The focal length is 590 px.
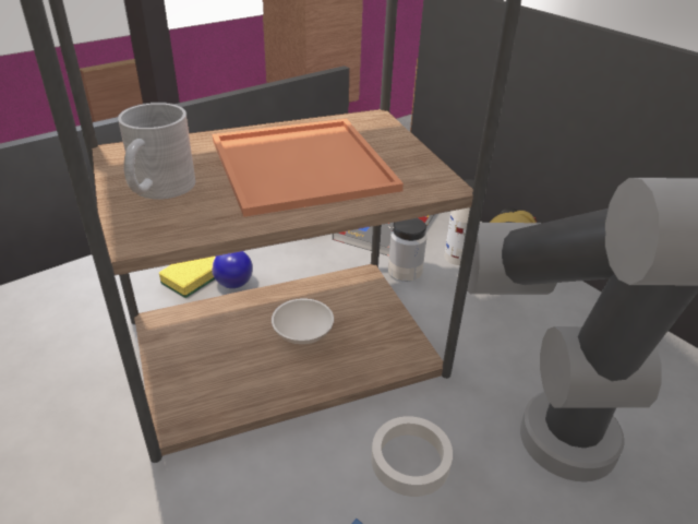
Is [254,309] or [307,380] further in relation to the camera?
[254,309]

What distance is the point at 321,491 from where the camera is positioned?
695 mm

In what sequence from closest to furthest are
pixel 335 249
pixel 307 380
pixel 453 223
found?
pixel 307 380, pixel 453 223, pixel 335 249

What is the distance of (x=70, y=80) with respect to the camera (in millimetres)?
686

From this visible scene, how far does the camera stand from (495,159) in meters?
1.257

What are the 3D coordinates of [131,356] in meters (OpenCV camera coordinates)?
(-0.226, 0.098, 0.614)

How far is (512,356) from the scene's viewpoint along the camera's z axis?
2.893 feet

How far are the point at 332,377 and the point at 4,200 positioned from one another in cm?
66.9

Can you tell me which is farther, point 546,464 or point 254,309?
point 254,309

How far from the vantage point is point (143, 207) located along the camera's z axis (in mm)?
629

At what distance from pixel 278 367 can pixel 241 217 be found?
0.286m

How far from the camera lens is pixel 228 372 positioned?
2.687ft

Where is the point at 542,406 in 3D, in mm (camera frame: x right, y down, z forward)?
(249, 186, 762)

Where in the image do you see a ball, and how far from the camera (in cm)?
(232, 270), 94.7 cm

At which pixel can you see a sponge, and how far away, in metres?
(188, 276), 0.972 metres

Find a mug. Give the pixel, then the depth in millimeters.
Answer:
[157,151], 612 millimeters

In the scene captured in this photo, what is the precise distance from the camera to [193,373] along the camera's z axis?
816mm

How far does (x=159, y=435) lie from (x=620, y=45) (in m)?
0.911

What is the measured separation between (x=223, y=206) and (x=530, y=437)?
0.462 meters

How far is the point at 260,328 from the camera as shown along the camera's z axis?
2.930 ft
